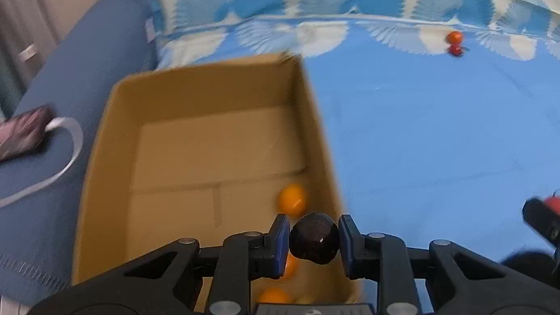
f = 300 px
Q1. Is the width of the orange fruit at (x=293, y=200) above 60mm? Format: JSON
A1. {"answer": false}

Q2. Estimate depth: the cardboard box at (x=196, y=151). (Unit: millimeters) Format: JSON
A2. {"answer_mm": 430}

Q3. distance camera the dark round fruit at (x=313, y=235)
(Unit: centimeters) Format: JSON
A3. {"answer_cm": 13.1}

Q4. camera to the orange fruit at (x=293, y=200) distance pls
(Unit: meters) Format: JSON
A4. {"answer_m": 0.360}

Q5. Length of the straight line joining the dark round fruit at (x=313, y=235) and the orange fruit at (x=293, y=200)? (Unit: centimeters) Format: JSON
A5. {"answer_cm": 23.1}

